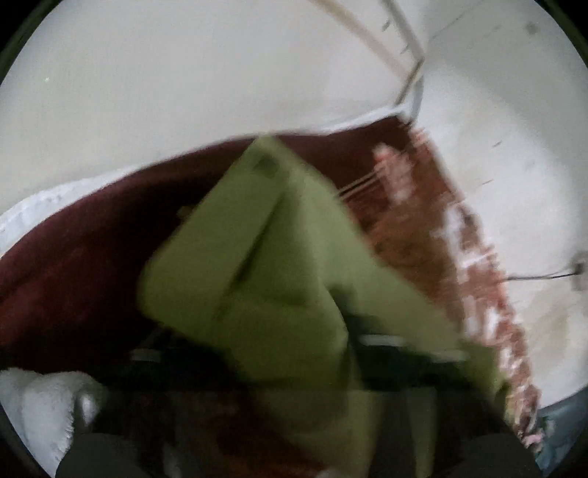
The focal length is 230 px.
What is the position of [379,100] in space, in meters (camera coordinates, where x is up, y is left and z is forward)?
(0.319, -0.185, 0.413)

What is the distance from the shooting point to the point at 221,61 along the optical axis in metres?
0.121

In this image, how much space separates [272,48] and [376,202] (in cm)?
19.8

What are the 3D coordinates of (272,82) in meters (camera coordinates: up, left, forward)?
(0.154, 0.024, 0.177)

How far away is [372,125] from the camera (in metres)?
0.354

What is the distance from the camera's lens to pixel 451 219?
461 mm

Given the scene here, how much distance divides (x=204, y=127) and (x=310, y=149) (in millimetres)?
98

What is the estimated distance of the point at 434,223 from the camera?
0.376m

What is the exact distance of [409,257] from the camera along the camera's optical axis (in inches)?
10.41

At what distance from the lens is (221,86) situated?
0.141 meters

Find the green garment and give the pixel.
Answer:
(265, 250)

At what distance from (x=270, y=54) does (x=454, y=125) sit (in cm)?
65.2

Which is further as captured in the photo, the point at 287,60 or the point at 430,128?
the point at 430,128

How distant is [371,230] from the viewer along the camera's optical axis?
222 mm

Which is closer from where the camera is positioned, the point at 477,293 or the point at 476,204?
the point at 477,293

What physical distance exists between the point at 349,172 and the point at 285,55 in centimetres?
14.1

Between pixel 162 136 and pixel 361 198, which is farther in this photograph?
pixel 361 198

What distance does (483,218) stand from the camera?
565mm

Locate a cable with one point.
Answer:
[540, 277]
